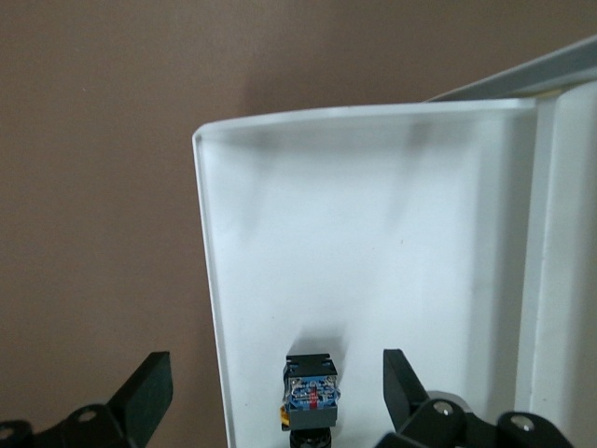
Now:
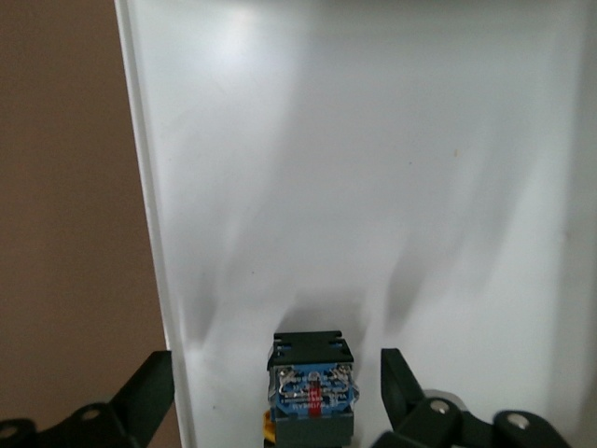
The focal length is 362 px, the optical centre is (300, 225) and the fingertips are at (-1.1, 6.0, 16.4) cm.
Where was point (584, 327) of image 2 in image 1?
[486, 347]
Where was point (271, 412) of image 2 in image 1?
[286, 406]
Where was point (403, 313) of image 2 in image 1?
[369, 341]
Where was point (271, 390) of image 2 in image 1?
[287, 393]
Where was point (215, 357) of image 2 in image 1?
[247, 372]
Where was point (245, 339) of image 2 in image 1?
[267, 360]
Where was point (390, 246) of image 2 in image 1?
[361, 300]
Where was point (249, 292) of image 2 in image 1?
[271, 330]
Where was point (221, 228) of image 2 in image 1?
[254, 291]
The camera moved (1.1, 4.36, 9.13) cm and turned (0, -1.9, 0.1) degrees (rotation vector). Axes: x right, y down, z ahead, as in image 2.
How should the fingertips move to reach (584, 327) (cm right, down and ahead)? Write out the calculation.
Same point in image 1: (486, 347)
Lens distortion: small
Without the rotation = (486, 347) rotated by (0, 1.9, -0.1) degrees = (502, 349)
Parallax in x = 502 − 584 = -82 px
Pixels from centre = 502 − 300 = 202 px
Depth = (focal length × move right − pixels from centre × move ahead) / parallax = (362 × 1.1 − 202 × 9.13) / (-82) = (398.2 − 1844.26) / (-82) = -1446.06 / (-82) = 17.6 cm
Right of the camera ≈ 14.0 cm
Down from the camera ≈ 5.0 cm
From the fingertips = (right, down, depth) − fingertips = (14.0, 5.0, 17.6) − (-1.1, 6.0, 16.4) = (15.1, -1.0, 1.2) cm
Would closing now pinch that exact spot? no
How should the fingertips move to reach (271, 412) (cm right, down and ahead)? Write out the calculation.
Same point in image 1: (286, 406)
Lens distortion: small
Without the rotation = (286, 406) rotated by (0, 1.9, -0.1) degrees = (298, 406)
Parallax in x = 298 − 271 = 27 px
Pixels from centre = 298 − 300 = -2 px
Depth = (focal length × move right − pixels from centre × move ahead) / parallax = (362 × 1.1 − (-2) × 9.13) / 27 = (398.2 − (-18.26)) / 27 = 416.46 / 27 = 15.4 cm
Right of the camera = (x − centre x) × depth / focal length = (271 − 300) × 15.4 / 362 = -1.2 cm
Down from the camera = (y − centre y) × depth / focal length = (412 − 225) × 15.4 / 362 = 8.0 cm
From the fingertips = (right, down, depth) − fingertips = (-1.2, 8.0, 15.4) − (-1.1, 6.0, 16.4) = (-0.1, 2.0, -1.0) cm
Would closing now pinch that exact spot? no
